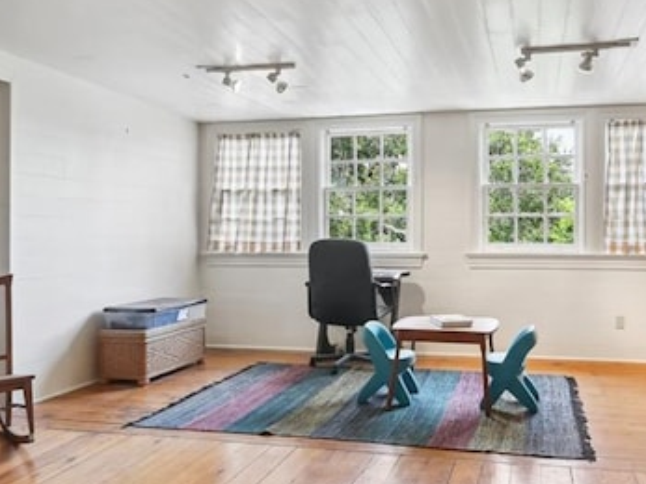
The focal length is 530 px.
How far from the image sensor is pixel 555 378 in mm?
3796

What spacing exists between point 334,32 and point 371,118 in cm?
210

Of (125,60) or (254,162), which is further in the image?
(254,162)

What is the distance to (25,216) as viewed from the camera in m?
3.92

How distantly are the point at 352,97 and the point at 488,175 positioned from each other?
1.45 meters

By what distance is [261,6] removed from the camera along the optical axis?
2.70 metres

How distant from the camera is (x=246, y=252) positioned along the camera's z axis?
5469mm

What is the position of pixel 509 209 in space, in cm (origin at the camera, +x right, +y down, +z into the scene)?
(173, -30, 465)

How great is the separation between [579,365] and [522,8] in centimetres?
303

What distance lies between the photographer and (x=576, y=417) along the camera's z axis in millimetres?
2950

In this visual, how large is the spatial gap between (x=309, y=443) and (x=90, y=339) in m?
2.28

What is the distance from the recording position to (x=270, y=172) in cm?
538

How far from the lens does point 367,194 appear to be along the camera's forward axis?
517 centimetres

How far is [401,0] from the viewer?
2.50m

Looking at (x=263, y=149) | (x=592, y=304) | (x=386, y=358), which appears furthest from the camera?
(x=263, y=149)

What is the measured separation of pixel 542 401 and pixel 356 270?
1.61 m

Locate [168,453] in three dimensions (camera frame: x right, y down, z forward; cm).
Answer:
(-75, 108, 293)

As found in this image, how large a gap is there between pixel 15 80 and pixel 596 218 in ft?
14.5

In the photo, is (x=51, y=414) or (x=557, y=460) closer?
(x=557, y=460)

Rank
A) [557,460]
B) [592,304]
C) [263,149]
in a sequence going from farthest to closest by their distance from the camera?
[263,149], [592,304], [557,460]

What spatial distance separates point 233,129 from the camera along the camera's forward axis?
554cm

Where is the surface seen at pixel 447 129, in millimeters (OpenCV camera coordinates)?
(1168, -1046, 4753)

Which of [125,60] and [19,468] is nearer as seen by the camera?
[19,468]
